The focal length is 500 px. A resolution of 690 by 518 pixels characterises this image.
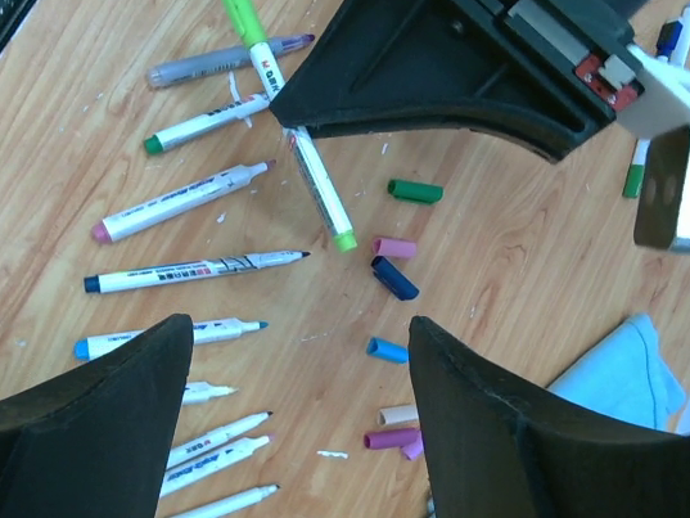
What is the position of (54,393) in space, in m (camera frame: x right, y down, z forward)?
(-0.051, 0.024, 0.085)

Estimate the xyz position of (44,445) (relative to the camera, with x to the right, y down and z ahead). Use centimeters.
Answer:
(-4.3, 2.6, 6.8)

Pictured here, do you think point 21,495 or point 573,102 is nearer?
point 21,495

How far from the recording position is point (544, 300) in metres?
0.449

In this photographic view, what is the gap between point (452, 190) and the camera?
0.385 m

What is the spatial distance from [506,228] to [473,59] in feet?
0.820

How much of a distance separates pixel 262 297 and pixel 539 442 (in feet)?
0.875

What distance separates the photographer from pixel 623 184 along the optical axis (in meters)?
0.484

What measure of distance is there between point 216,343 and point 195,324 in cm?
2.1

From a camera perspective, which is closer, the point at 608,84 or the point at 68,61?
the point at 608,84

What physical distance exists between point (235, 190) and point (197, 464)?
0.170m

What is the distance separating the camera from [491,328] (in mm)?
421

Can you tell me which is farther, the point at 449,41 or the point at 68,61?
the point at 68,61

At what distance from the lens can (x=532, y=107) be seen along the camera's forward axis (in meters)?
0.180

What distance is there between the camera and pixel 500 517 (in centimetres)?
7.6

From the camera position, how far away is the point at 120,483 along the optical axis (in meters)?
0.095

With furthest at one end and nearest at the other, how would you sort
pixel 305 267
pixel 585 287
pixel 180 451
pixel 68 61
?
1. pixel 585 287
2. pixel 305 267
3. pixel 180 451
4. pixel 68 61

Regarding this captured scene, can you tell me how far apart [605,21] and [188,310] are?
9.70 inches

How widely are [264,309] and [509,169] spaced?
9.09 inches

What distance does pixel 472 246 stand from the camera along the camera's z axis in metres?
0.400

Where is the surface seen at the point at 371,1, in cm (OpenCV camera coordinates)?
(1.0, -9.9, 19.4)

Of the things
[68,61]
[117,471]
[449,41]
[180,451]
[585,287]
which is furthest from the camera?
[585,287]

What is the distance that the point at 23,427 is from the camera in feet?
0.216
